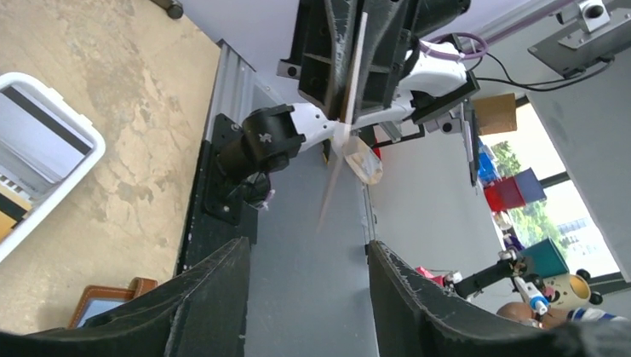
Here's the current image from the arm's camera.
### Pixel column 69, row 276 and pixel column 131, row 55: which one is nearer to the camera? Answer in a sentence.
Of pixel column 69, row 276 and pixel column 131, row 55, the lower depth value goes to pixel column 69, row 276.

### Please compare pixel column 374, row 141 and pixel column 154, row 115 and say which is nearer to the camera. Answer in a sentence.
Weighing pixel column 374, row 141 against pixel column 154, row 115 for camera distance, the nearer is pixel column 154, row 115.

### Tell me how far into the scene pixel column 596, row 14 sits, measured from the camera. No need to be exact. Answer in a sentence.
The distance from the camera to pixel column 596, row 14 is 0.67 m.

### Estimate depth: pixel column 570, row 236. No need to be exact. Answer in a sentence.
The camera is separated from pixel column 570, row 236 by 2.39 m.

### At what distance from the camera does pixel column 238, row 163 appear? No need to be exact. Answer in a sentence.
Relative to the camera, pixel column 238, row 163 sits at a depth of 0.56 m.

